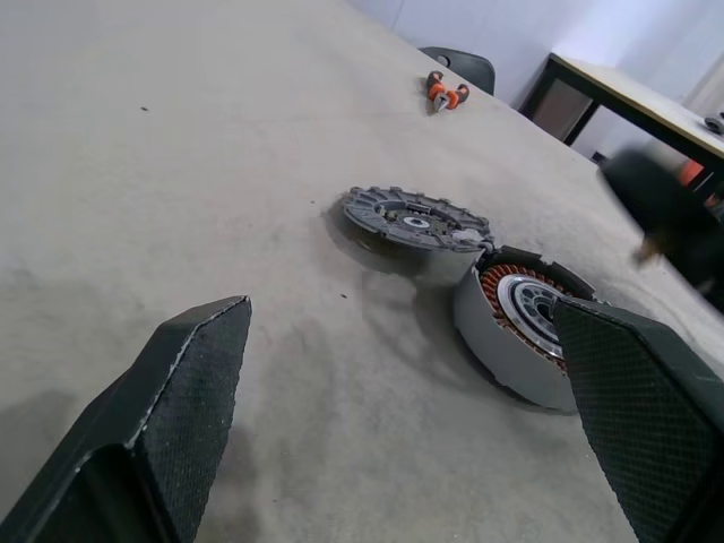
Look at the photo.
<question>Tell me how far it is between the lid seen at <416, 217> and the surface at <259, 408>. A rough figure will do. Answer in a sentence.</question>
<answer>It's about 15 cm.</answer>
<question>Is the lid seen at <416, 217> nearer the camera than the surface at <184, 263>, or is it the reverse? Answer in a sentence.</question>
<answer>That's the surface at <184, 263>.</answer>
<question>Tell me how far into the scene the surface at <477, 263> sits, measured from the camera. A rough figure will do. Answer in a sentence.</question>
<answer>The camera is 21 cm from the surface at <477, 263>.</answer>
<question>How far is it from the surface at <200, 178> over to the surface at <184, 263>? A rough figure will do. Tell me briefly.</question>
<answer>About 6 cm, straight-line.</answer>
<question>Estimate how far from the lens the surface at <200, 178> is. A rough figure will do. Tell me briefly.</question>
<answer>22 cm, roughly.</answer>
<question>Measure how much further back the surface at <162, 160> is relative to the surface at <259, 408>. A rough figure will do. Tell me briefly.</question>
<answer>Close to 8 cm.</answer>
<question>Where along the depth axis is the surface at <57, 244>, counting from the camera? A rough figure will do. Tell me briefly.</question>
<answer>Close to 16 cm.</answer>
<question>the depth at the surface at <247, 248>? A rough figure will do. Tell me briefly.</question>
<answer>Maybe 19 cm.</answer>
